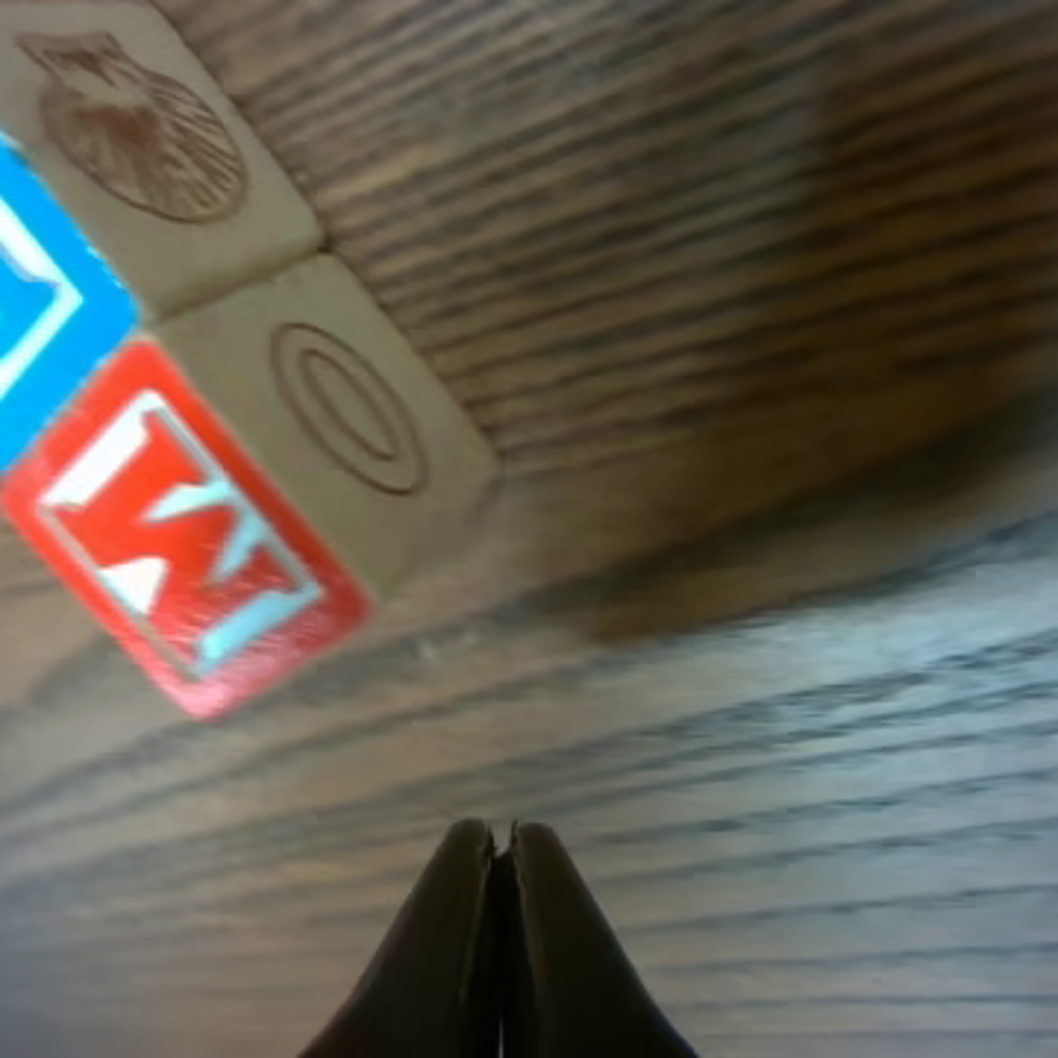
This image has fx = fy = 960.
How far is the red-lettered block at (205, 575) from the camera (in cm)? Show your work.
Real span: about 3.0 cm
Endpoints: (67, 411), (286, 672)
Span in the image = sqrt((286 - 67)^2 + (672 - 411)^2) = 341 px
Depth = focal length * real span / span in the image = 960 * 3.0 / 341 = 8.4 cm
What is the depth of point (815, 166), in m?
0.08
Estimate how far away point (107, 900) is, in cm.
18.0
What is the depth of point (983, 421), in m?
0.09
